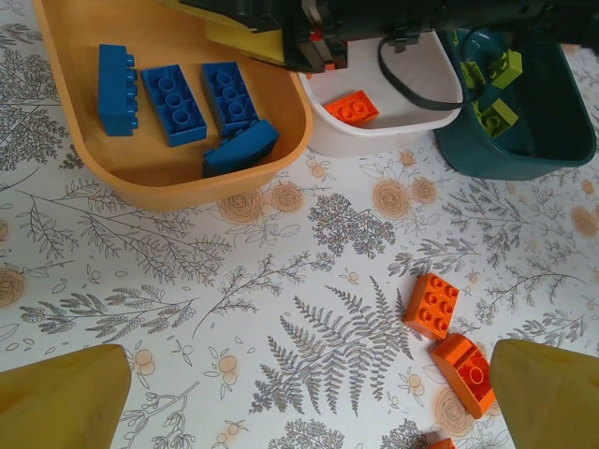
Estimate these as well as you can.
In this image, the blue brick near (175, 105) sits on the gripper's left.
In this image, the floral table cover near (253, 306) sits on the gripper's left.
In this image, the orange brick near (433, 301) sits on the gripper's right.
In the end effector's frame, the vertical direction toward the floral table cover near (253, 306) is down.
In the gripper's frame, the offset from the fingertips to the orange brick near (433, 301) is 10.9 cm right, 12.2 cm down and 18.1 cm forward.
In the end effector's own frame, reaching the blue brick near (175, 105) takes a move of 10.8 cm left, 3.0 cm up and 24.3 cm forward.
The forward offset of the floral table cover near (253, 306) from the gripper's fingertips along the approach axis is 15.8 cm.
